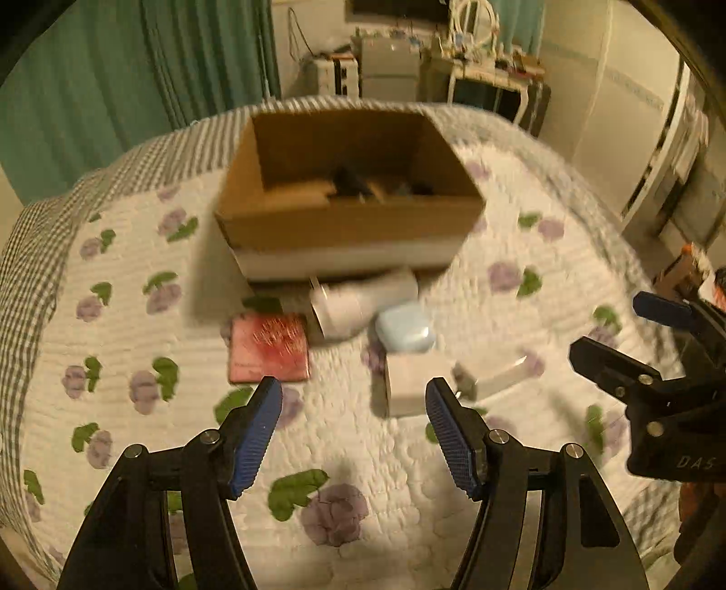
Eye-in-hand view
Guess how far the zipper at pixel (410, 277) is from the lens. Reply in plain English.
I can't tell, because I don't see any zipper.

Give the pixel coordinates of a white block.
(411, 381)

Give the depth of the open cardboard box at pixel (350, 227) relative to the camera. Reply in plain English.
Maybe 20.8 cm.

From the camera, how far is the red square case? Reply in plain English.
23.9 cm, roughly.

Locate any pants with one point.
I'd need a view that shows the pants, and this one doesn't.

